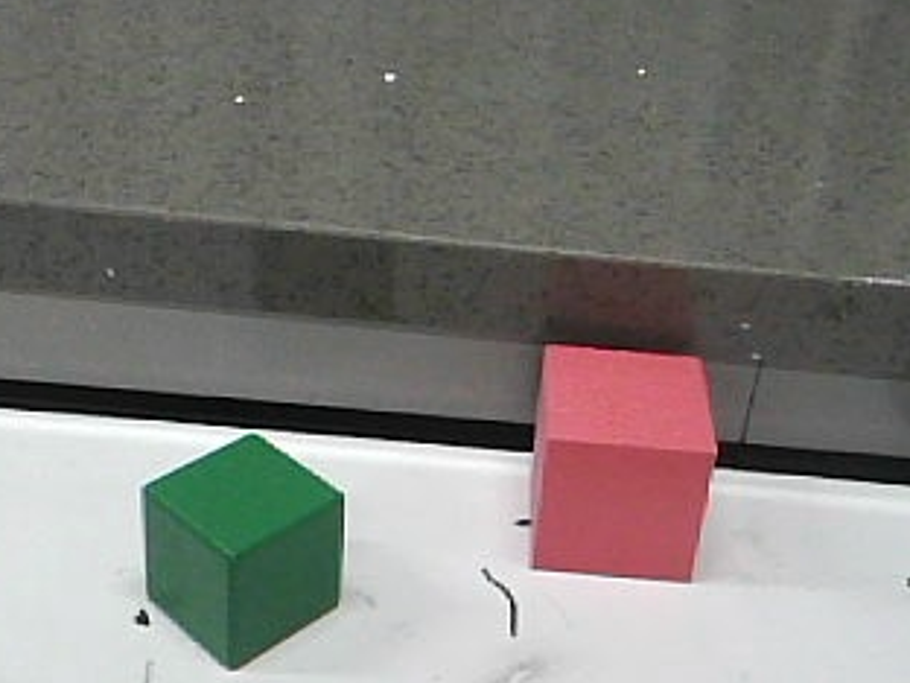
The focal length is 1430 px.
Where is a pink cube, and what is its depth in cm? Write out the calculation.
Position in the image: (625, 418)
Edges: (614, 572), (634, 354)
Apparent size = √((634 - 614)² + (572 - 354)²) = 219 px
True size ≈ 8.0 cm
Depth = focal length × true size / apparent size = 1430 × 8.0 / 219 = 52.2 cm
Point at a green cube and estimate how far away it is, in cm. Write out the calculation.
Position in the image: (243, 529)
Edges: (152, 601), (333, 488)
Apparent size = √((333 - 152)² + (601 - 488)²) = 213 px
True size ≈ 7.3 cm
Depth = focal length × true size / apparent size = 1430 × 7.3 / 213 = 49.0 cm
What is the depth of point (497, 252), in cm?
53.3
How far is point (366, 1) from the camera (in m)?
0.743
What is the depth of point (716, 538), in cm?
54.4
